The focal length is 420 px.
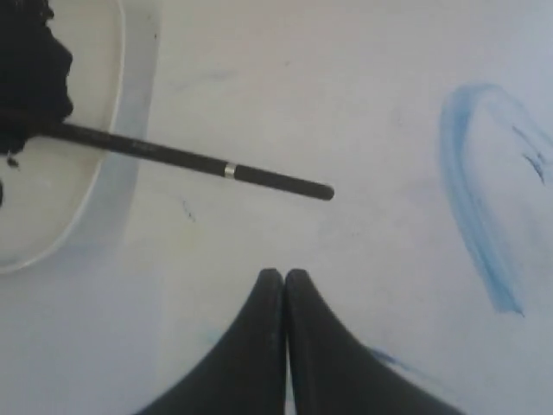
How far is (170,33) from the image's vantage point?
338 millimetres

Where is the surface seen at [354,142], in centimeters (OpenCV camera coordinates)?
(5.3, -3.1, 28.6)

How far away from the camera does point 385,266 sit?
249 millimetres

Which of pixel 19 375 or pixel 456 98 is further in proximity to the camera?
pixel 456 98

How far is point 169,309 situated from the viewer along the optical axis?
24.5 cm

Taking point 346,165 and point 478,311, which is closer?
point 478,311

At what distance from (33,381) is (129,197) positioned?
0.375ft

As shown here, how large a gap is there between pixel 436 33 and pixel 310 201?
16.8cm

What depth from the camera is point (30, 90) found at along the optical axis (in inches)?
12.15

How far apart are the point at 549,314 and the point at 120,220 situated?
25.5cm

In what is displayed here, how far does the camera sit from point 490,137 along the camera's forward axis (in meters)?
0.282

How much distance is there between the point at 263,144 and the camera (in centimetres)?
28.8

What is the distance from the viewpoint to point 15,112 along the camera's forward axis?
0.293 metres

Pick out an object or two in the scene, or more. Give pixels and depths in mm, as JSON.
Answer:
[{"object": "curved stroke", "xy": [467, 216], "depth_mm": 260}]

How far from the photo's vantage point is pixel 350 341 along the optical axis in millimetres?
81

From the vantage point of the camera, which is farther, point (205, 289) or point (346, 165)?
point (346, 165)

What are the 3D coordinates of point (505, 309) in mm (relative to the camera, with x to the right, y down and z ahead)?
(126, 66, 237)

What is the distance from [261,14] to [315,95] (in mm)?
91
